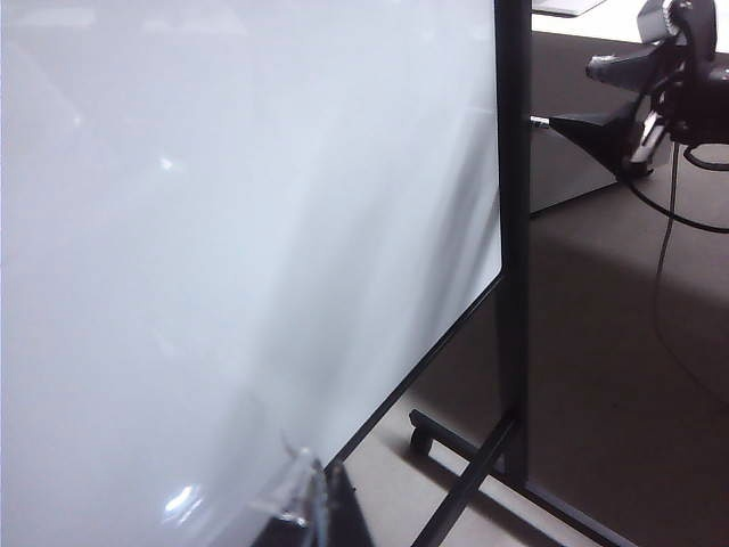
Q1. What depth would a depth sensor at the camera report for the surface at <678, 351>?
A1. 133.6 cm

Q2. between the surface at <713, 82> and the surface at <619, 342> which is further from camera
A2. The surface at <619, 342>

Q3. distance from camera to the surface at <414, 349>?
A3. 54.3 cm

Q4. Which of these two is further from the camera: the surface at <40, 170>, the surface at <238, 497>?
A4. The surface at <238, 497>

